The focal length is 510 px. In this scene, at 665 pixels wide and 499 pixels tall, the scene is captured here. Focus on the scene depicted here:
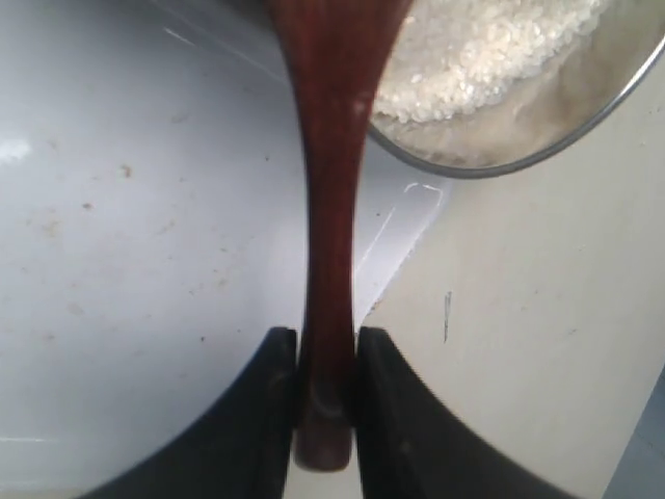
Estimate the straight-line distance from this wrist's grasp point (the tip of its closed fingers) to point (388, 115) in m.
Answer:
0.074

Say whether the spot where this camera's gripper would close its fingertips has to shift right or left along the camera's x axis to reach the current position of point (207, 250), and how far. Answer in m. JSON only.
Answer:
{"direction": "left", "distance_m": 0.046}

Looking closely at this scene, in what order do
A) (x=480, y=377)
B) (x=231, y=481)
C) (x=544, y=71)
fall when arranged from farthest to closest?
(x=480, y=377) > (x=544, y=71) > (x=231, y=481)

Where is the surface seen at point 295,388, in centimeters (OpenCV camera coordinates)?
(-0.7, 3.3, 10.4)

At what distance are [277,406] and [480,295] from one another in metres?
0.237

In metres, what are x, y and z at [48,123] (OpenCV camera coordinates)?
(-0.080, -0.029, 0.146)

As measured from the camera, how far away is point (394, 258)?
24.3 cm

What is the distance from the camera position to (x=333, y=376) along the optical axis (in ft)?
0.341

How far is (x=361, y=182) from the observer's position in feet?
0.694

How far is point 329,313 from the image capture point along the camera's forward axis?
10.0cm

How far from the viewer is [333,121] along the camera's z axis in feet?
0.286

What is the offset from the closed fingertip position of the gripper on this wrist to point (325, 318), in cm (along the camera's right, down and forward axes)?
(0.0, -1.4, -2.0)

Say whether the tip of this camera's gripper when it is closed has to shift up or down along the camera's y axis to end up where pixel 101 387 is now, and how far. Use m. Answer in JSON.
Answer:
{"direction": "down", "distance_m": 0.030}

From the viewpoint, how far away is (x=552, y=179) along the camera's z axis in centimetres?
27.7

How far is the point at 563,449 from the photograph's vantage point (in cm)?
50.7

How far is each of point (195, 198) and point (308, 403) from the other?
0.097 m

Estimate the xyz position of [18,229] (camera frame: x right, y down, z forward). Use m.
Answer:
(-0.095, 0.001, 0.156)

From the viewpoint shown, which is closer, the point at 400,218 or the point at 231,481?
the point at 231,481

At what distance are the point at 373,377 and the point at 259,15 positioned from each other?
11.6 cm

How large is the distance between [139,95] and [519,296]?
255 millimetres

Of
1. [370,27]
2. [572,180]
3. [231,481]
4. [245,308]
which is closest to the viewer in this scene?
[231,481]

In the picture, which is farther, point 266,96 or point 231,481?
point 266,96

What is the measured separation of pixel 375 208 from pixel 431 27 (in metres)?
0.093

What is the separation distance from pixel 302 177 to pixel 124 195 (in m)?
0.064

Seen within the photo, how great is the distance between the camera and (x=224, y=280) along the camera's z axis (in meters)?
0.203

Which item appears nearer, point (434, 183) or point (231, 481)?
point (231, 481)

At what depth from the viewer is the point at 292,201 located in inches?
7.86
